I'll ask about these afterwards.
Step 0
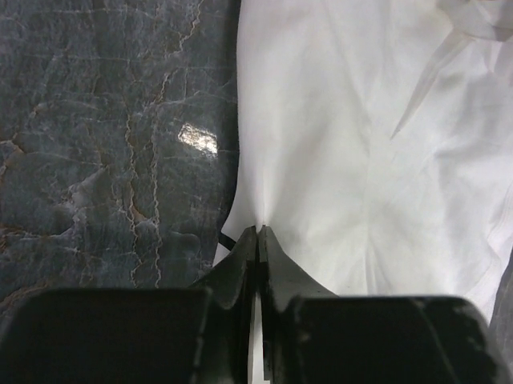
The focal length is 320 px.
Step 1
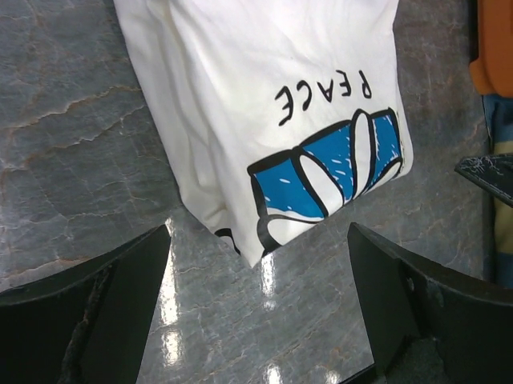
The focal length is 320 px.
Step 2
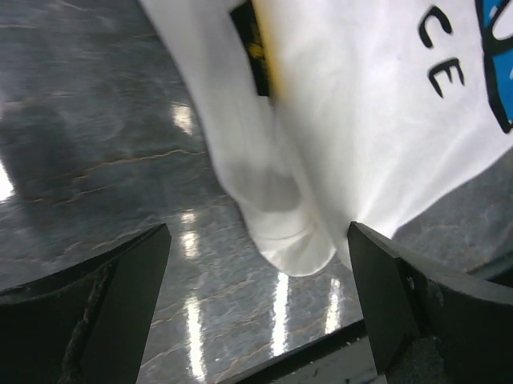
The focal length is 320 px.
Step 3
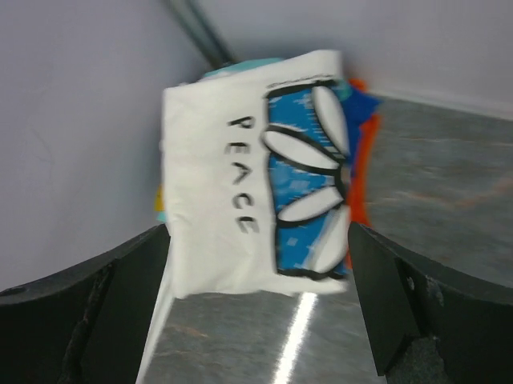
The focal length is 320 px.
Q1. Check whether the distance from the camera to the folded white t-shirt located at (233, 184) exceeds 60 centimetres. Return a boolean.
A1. False

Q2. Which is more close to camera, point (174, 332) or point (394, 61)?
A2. Point (394, 61).

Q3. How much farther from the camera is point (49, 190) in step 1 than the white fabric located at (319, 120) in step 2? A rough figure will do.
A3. 6 centimetres.

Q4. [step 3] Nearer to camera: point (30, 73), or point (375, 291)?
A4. Point (375, 291).

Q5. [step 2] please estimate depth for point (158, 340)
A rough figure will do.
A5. About 18 centimetres.

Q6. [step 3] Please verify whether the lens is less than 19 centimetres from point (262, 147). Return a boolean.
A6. False

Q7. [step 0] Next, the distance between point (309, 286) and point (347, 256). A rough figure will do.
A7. About 10 centimetres.

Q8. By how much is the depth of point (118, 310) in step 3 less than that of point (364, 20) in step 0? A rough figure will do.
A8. 7 centimetres.

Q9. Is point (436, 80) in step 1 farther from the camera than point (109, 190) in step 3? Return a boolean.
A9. True

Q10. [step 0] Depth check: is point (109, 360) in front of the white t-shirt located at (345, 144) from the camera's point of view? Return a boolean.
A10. True

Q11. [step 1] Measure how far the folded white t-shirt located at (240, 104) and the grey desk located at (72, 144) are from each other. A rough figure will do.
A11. About 11 centimetres.

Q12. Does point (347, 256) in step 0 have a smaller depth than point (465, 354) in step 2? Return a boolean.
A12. False

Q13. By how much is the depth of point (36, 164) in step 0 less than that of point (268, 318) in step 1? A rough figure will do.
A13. 17 centimetres.

